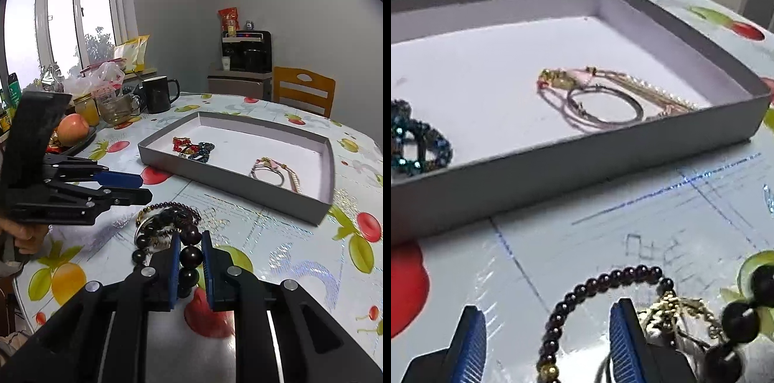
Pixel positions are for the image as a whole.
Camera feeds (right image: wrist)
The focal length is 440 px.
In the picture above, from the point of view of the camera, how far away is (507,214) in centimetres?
19.3

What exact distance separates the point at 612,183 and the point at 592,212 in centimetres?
2.4

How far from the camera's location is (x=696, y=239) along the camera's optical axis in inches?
7.94

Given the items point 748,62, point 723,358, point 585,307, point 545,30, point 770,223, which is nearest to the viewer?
point 723,358

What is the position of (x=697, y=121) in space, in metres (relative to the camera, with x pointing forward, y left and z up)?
(0.219, -0.059, 0.036)

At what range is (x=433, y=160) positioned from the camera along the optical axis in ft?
0.661

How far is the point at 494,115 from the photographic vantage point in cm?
24.1

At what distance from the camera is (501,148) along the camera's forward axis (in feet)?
0.728

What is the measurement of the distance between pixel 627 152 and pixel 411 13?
195 millimetres

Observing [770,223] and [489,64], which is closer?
[770,223]

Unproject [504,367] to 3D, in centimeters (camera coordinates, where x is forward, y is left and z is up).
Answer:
(14.1, 2.6, -6.0)

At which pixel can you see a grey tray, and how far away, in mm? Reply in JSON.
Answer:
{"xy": [478, 194], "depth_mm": 172}

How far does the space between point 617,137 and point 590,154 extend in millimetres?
14

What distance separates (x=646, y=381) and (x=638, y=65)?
26.8 centimetres

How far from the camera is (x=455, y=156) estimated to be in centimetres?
21.1

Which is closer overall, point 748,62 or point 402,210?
point 402,210

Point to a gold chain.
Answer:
(675,313)

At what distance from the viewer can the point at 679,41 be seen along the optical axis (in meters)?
0.310

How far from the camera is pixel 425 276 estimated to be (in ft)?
0.531
